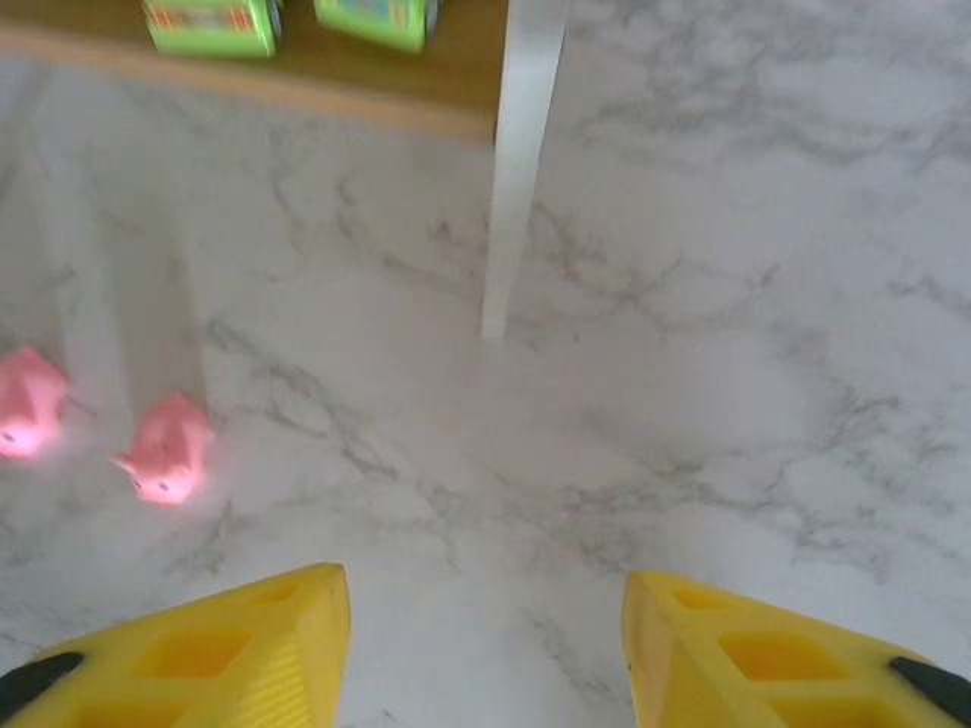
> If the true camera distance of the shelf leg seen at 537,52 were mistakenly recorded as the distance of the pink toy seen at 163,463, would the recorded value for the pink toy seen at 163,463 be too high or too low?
too low
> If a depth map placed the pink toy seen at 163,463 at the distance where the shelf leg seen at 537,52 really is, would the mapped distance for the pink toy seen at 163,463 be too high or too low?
too low
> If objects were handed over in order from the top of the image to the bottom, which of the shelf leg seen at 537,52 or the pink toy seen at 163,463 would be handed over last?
the pink toy
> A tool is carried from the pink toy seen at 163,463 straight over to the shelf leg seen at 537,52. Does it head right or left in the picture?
right
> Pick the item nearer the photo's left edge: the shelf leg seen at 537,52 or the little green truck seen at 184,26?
the little green truck
